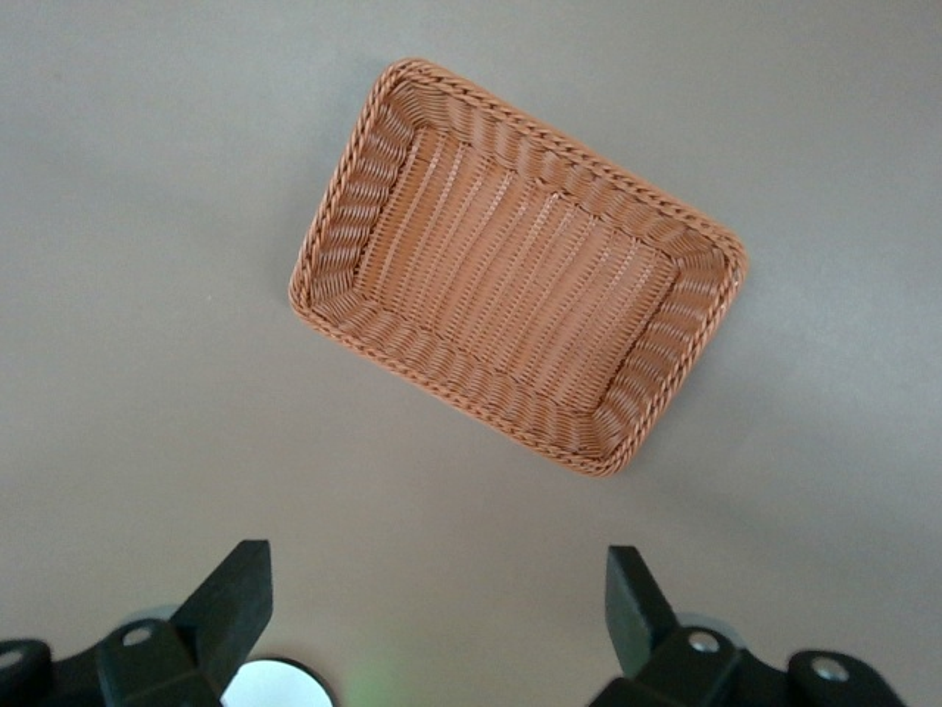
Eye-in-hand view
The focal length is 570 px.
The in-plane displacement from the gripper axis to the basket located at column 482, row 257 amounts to 16 mm right and 126 mm up.
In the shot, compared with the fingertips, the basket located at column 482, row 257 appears higher.
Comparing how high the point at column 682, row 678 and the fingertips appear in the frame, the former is lower.
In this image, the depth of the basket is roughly 541 mm.
